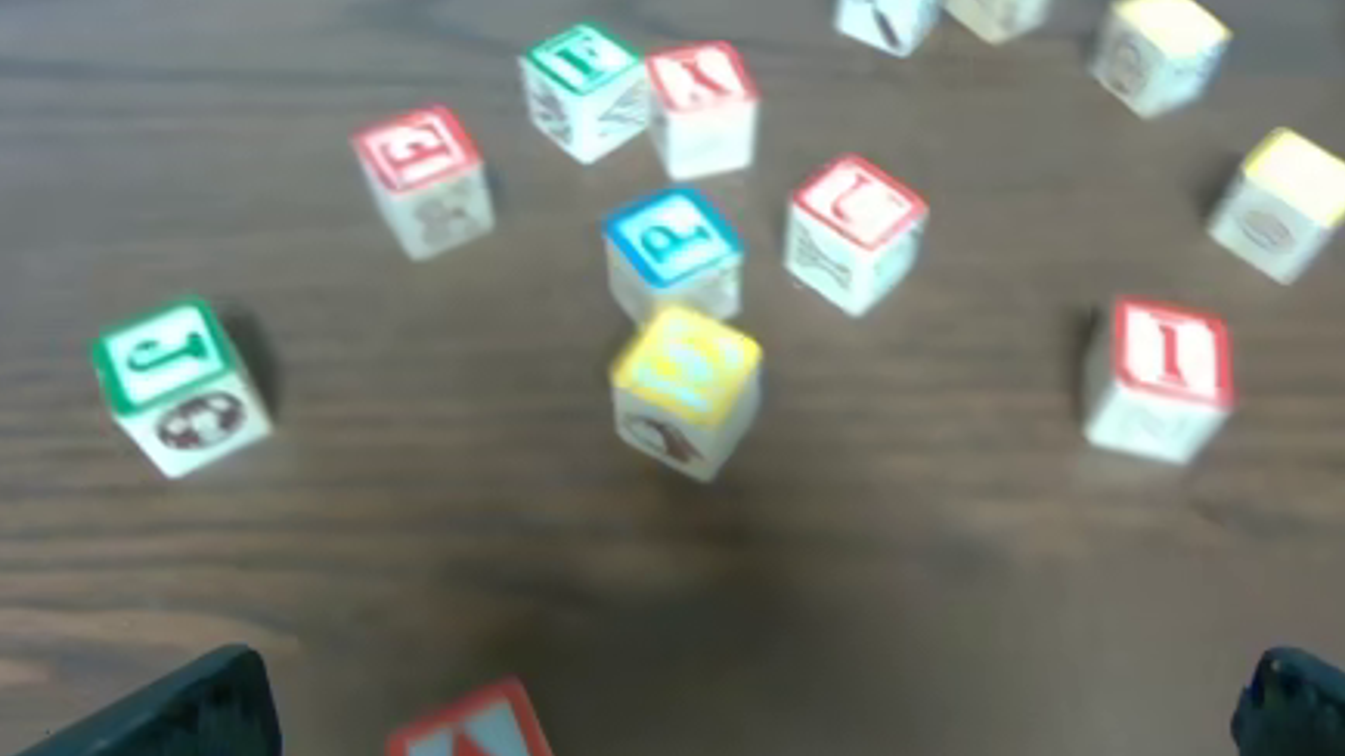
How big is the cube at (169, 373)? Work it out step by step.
True size ≈ 4.3 cm
Edges: (141, 316), (213, 460)
Size in the image = √((213 − 141)² + (460 − 316)²) = 161 px
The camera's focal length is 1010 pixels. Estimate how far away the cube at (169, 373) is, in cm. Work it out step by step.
Distance = focal length × true size ÷ size in the image = 1010 × 4.3 ÷ 161 = 27.0 cm
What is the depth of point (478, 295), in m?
0.316
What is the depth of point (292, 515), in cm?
27.0
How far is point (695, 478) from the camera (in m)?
0.282
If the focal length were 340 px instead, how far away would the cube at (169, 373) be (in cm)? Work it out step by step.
Distance = focal length × true size ÷ size in the image = 340 × 4.3 ÷ 161 = 9.1 cm
